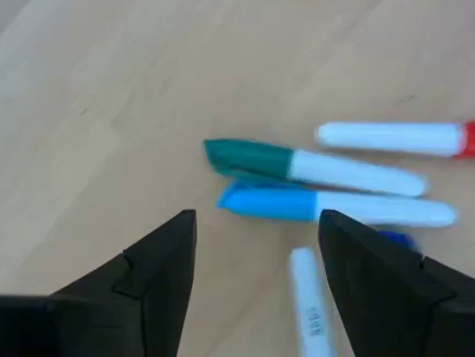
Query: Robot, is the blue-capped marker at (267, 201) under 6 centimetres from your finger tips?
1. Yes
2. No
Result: 1.
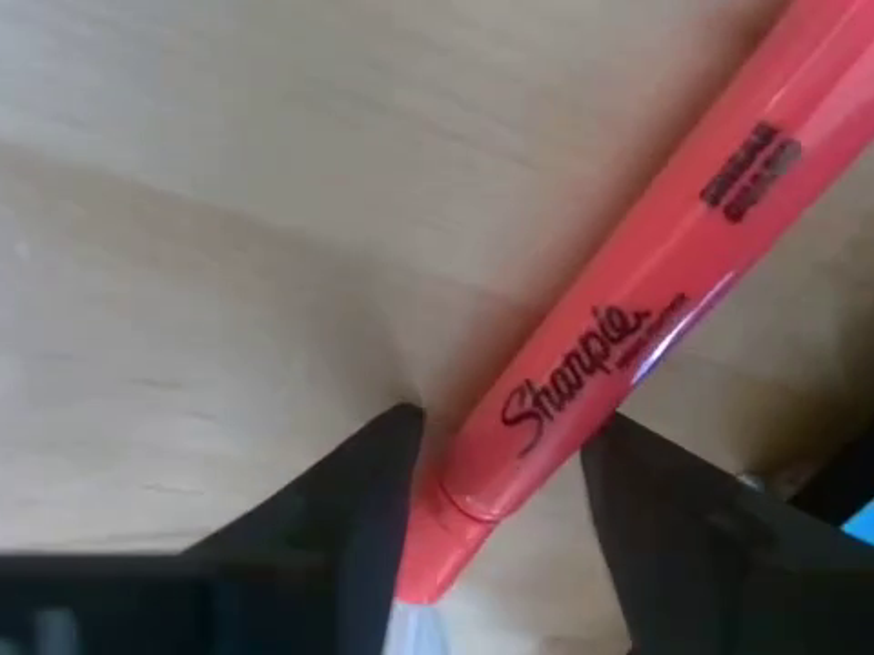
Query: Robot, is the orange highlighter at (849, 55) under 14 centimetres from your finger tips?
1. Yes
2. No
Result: 1.
